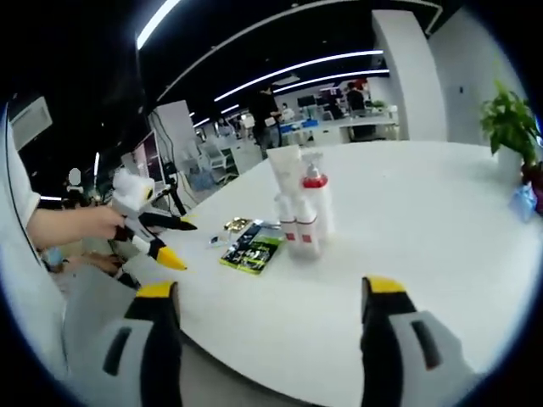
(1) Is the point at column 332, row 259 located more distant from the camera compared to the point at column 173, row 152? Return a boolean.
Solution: false
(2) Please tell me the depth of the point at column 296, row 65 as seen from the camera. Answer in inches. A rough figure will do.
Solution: 142
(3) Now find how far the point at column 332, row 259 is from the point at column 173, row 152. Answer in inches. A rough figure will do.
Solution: 184
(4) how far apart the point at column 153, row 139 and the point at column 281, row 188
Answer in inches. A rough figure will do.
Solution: 24
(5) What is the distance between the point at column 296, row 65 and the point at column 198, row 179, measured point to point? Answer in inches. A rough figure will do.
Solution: 149
